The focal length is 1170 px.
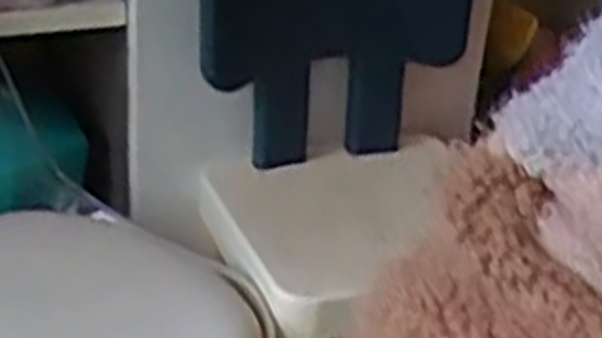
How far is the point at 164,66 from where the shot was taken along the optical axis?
107.9 centimetres

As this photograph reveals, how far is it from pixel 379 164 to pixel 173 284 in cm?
28.3

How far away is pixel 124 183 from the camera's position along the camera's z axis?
113.7 cm

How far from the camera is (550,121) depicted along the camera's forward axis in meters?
0.299

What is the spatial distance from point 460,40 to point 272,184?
22.5 cm

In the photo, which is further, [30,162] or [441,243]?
[30,162]

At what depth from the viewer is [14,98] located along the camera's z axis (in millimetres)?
1016

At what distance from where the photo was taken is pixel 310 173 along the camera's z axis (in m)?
1.073

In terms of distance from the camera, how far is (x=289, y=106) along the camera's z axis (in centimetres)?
104.6

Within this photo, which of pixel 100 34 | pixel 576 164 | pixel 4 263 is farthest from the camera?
pixel 100 34

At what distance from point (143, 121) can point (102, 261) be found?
24.1 centimetres

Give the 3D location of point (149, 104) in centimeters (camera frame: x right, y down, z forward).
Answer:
(-13.9, -5.9, 109.2)

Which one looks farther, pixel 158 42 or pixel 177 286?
pixel 158 42

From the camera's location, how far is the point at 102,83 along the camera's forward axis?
1.043 metres

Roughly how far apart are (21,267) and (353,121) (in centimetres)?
35.4

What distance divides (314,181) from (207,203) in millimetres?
102

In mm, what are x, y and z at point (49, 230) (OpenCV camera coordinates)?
(-195, 48, 928)

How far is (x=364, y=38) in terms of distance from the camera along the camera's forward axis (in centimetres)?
105.2

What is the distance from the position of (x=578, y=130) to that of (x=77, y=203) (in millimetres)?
717

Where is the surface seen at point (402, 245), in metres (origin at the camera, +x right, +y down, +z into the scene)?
(0.095, 0.071, 1.089)

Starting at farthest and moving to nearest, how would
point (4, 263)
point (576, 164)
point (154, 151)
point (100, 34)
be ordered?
point (154, 151) > point (100, 34) > point (4, 263) > point (576, 164)

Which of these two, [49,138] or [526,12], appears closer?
[49,138]

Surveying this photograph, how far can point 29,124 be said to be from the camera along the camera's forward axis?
1036 millimetres
